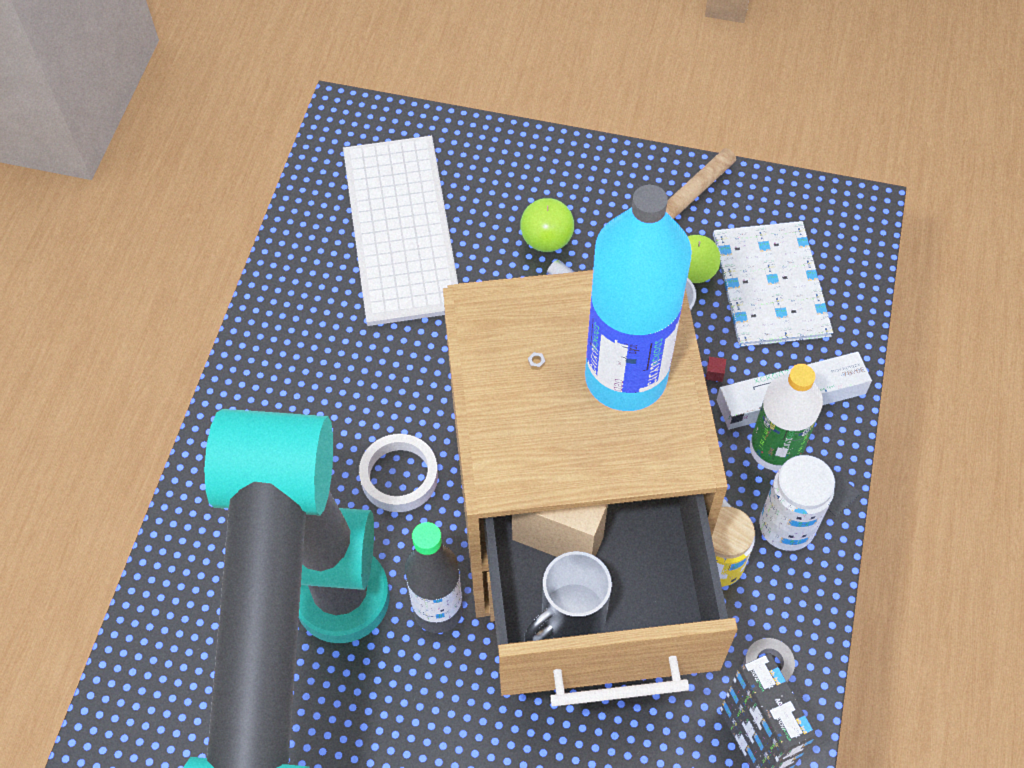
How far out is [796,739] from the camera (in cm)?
140.3

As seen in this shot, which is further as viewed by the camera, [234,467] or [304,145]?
[304,145]

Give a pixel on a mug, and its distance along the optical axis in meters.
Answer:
(572, 593), 1.482 meters

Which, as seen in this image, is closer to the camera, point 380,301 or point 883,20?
point 380,301

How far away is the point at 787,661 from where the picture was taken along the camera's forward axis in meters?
1.595

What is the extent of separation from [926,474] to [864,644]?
38.2cm

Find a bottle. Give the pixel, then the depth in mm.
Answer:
(433,581), 1501 mm

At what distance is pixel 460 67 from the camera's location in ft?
10.470

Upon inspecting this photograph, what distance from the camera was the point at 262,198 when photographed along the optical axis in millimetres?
3011

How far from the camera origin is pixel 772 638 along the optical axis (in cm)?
160.9

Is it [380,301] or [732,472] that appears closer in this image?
[732,472]

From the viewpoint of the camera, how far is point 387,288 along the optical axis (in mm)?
1856

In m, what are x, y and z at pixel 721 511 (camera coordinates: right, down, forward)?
(0.245, 0.149, 1.595)

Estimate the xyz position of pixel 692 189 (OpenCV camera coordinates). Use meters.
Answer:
(0.254, -0.274, 1.921)

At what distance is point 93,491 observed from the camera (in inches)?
105.12

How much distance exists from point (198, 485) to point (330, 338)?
0.872ft

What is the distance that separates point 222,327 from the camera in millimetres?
1844

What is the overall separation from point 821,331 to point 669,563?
0.482 m

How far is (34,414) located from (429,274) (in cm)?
125.0
